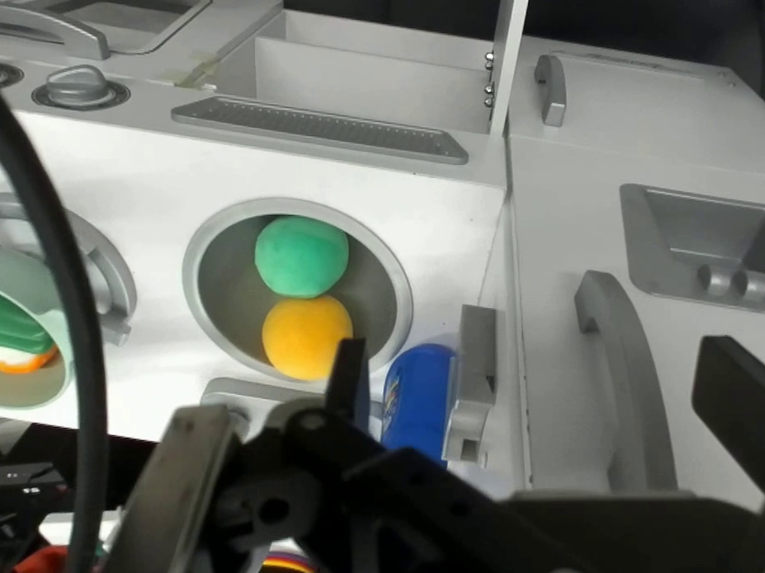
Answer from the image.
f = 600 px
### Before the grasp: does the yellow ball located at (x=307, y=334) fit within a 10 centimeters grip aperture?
Yes.

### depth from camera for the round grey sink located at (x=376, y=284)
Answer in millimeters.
About 424 millimeters.

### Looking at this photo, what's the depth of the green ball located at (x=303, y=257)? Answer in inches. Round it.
About 16 inches.

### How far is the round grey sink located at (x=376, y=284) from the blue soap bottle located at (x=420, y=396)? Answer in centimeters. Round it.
About 9 centimeters.

